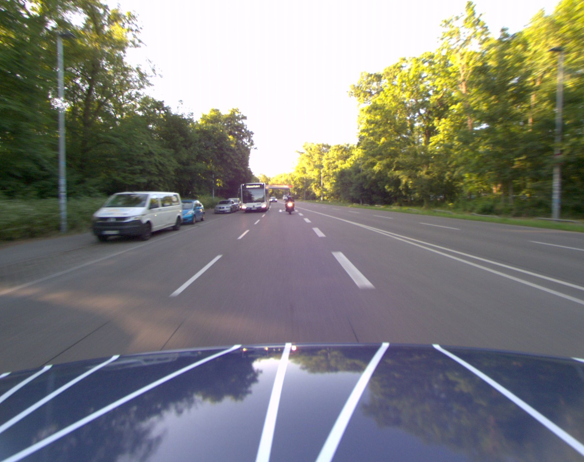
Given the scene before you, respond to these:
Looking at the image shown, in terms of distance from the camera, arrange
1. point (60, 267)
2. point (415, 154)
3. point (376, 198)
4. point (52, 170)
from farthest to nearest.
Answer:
point (376, 198), point (415, 154), point (52, 170), point (60, 267)

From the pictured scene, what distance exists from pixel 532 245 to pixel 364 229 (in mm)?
5896

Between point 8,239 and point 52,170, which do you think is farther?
point 52,170

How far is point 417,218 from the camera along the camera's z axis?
59.4 feet

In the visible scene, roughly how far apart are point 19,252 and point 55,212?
2896mm

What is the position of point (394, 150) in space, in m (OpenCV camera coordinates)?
(11.37, -8.98, 31.14)

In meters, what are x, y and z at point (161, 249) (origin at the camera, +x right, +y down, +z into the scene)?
(-4.42, 0.59, 9.79)

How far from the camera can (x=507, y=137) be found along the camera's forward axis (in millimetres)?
17624

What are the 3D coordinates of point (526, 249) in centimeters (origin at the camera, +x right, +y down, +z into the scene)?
(642, 47, 805)

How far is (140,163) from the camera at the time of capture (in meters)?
20.6

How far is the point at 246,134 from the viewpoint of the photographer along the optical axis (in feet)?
164

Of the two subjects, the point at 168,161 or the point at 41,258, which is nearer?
the point at 41,258

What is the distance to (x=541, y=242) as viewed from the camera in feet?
30.0

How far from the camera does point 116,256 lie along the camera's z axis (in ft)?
29.6

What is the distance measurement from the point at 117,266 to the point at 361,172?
34.6 m

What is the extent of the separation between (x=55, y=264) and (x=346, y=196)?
158 feet

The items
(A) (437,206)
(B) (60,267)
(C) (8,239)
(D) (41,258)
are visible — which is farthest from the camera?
(A) (437,206)

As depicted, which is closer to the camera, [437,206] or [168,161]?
[168,161]

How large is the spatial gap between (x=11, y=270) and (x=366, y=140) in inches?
1457

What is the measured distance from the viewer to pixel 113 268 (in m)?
7.38

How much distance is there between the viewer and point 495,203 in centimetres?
1977

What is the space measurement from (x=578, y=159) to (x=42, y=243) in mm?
23454

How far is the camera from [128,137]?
19645 mm
